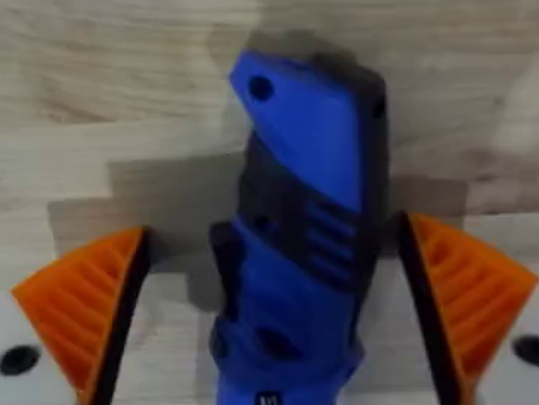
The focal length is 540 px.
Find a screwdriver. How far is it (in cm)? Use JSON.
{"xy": [297, 234], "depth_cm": 16.4}
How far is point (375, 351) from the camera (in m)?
0.235
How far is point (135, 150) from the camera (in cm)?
18.8
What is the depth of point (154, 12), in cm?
16.7
